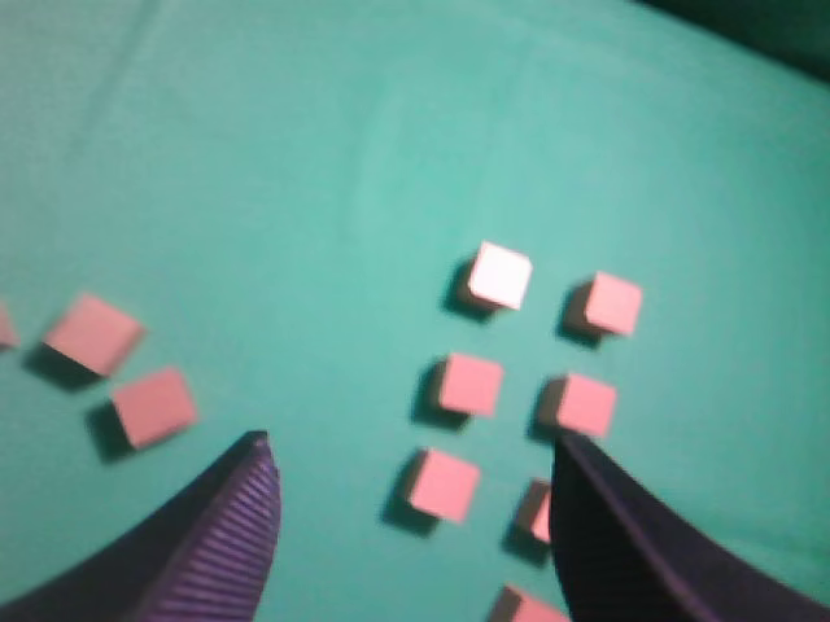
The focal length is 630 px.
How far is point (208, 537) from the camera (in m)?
0.084
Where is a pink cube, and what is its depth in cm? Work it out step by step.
Location: (96, 336)
Edge pixels: (63, 316), (127, 353)
Apparent size = √((127 - 63)² + (353 - 316)²) = 74 px
Real size ≈ 3.3 cm
Depth = focal length × real size / apparent size = 630 × 3.3 / 74 = 28.1 cm
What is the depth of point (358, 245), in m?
0.359
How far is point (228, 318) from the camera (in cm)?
33.7
